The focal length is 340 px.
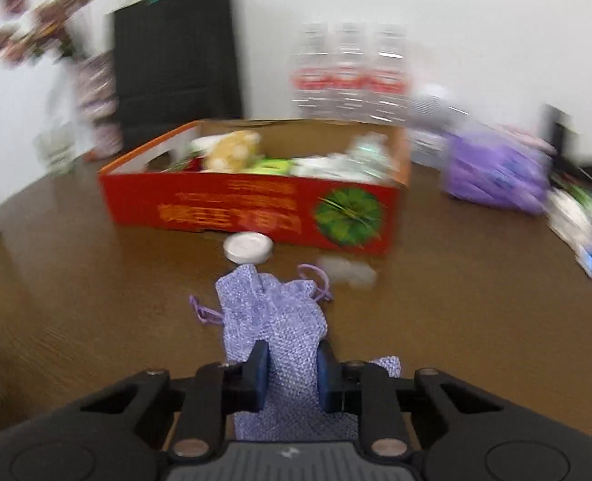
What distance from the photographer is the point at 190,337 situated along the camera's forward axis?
22.3cm

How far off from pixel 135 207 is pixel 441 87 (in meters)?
0.470

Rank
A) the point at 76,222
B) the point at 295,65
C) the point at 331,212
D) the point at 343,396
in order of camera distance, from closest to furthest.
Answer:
the point at 343,396 < the point at 331,212 < the point at 76,222 < the point at 295,65

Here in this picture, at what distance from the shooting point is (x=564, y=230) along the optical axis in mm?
311

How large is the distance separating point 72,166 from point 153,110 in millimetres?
257

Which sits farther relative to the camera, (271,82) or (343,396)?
(271,82)

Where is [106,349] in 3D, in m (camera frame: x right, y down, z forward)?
(-0.140, 0.078, 0.211)

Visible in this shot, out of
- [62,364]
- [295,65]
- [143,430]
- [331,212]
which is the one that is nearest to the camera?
[143,430]

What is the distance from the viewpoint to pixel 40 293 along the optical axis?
0.881ft

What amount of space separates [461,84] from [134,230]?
1.779 feet

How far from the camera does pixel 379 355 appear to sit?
0.672 feet

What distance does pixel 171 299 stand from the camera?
0.258 meters

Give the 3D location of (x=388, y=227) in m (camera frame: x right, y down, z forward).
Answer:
(0.078, -0.012, 0.278)

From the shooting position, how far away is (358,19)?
47.7 centimetres

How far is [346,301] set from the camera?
250mm

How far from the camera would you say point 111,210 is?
1.189ft

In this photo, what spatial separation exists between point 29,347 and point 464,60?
0.683 metres

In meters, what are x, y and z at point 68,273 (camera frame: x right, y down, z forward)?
(-0.237, 0.030, 0.294)

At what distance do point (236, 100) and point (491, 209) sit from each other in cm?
46.9

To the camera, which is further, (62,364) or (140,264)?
(140,264)

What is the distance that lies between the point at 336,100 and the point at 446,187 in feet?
0.790

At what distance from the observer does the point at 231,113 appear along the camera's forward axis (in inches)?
22.87

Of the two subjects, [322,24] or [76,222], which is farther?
[322,24]
